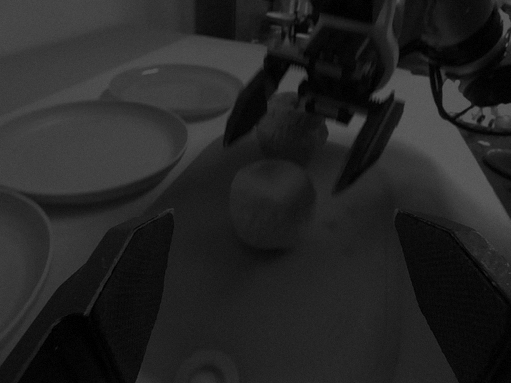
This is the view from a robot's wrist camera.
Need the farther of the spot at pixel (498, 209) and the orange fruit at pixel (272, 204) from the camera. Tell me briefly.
Farther: the spot at pixel (498, 209)
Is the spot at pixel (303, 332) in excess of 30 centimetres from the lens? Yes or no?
no
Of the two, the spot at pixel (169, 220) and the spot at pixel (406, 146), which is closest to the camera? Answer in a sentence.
The spot at pixel (169, 220) is in front.
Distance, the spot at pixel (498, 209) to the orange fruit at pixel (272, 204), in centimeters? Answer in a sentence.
That's roughly 27.0 centimetres.
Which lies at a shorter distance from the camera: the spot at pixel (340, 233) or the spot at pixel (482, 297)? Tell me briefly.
The spot at pixel (482, 297), by the look of it.
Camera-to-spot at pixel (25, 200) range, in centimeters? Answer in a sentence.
It's 22.8 centimetres away.
